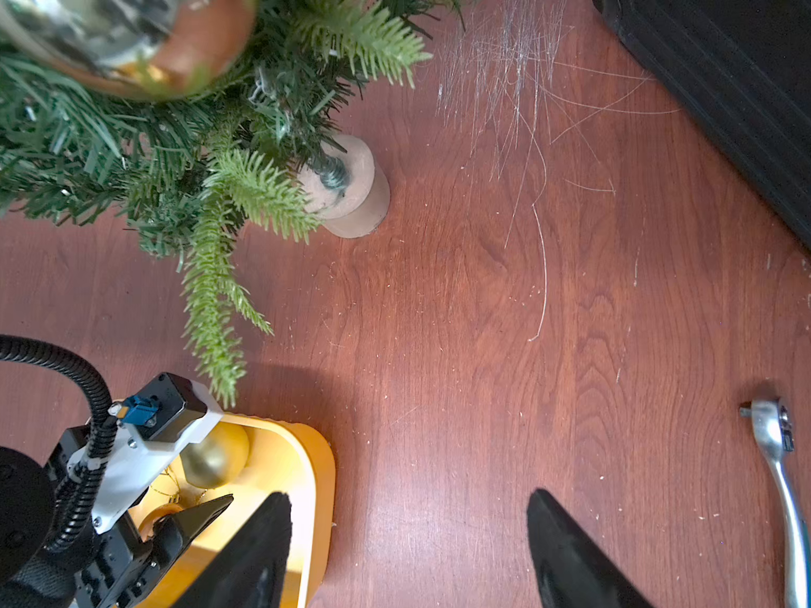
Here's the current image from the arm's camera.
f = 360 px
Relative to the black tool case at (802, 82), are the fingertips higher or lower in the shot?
In the shot, the fingertips appear lower than the black tool case at (802, 82).

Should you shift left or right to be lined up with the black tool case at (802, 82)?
Right, that's it.

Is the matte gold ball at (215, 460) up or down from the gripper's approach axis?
You'd move down.

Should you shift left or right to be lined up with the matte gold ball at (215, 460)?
Left, that's it.

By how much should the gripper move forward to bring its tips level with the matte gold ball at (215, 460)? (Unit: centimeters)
Roughly 17.1 cm.

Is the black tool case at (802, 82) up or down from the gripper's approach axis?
Move up.

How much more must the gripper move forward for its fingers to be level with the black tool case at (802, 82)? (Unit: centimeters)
Something like 16.8 cm.

